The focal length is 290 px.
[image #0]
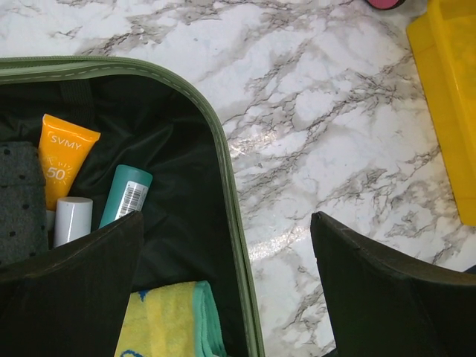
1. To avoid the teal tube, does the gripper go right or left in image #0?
Right.
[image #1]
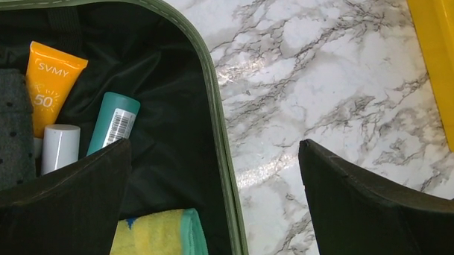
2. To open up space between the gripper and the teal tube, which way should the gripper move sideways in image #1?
Right.
